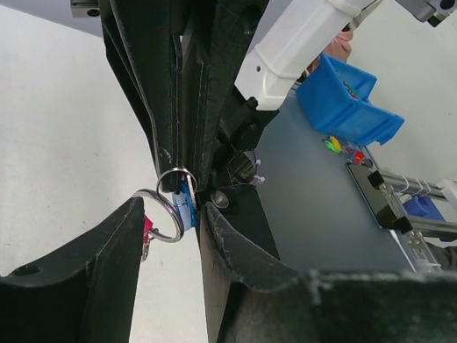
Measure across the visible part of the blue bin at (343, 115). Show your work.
Physical size ≈ 25.0 cm
Opposite edges: (302, 83), (399, 128)
Apparent size = √((399 − 302)² + (128 − 83)²) = 107 px
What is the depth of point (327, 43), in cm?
35.5
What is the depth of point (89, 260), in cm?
8.1
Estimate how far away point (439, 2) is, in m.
0.66
